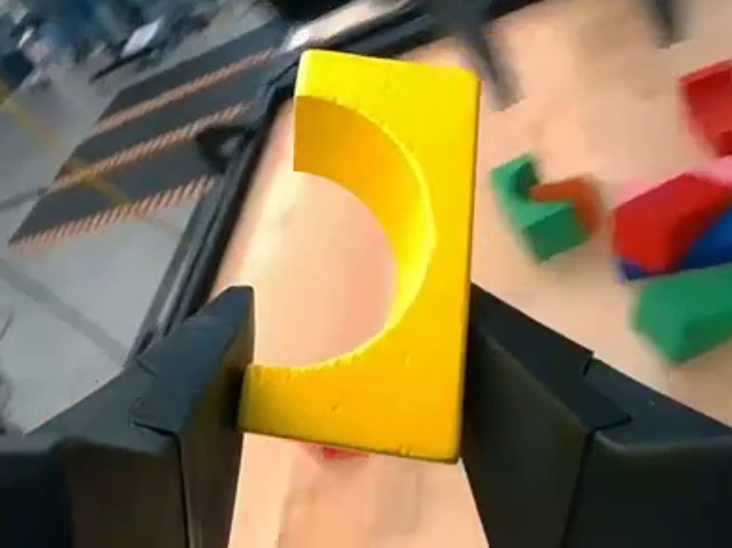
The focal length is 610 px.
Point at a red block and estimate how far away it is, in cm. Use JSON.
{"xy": [661, 221], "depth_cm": 28.8}
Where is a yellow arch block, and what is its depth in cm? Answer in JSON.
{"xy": [384, 112], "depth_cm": 9.4}
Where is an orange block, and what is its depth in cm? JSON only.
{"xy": [572, 191], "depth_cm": 33.6}
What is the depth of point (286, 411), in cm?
8.0
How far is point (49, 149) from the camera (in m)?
4.17
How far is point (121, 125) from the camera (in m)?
3.77
